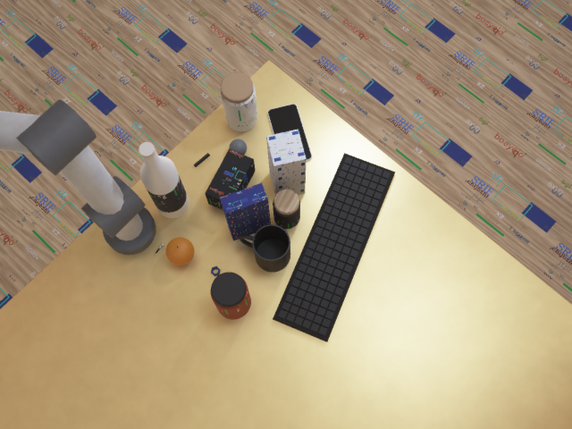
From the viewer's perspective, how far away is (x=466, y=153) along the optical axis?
7.935ft

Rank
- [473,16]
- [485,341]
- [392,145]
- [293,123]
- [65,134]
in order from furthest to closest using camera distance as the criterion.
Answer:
[473,16] → [392,145] → [293,123] → [485,341] → [65,134]

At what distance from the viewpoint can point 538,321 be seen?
150.0 cm

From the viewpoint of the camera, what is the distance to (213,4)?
2.645 metres

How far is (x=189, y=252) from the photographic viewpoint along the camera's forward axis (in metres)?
1.515

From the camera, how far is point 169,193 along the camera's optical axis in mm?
1456

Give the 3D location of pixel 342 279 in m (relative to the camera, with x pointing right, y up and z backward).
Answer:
(0.127, -0.145, -1.524)

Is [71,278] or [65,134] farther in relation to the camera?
[71,278]

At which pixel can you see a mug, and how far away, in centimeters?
(270, 247), 156.2 centimeters

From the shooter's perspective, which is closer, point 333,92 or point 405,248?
point 405,248

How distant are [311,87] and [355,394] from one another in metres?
1.366

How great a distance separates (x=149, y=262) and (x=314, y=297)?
1.262ft

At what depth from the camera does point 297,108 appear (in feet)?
5.496

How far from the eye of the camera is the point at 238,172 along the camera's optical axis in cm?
155.3

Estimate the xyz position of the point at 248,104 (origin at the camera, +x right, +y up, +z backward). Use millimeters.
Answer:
(-84, 251, -1548)

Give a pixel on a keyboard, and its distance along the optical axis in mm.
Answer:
[334, 248], 1545 mm

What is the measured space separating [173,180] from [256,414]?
0.523 meters

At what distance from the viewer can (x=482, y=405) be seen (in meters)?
1.443

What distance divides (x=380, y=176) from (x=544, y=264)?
3.171ft
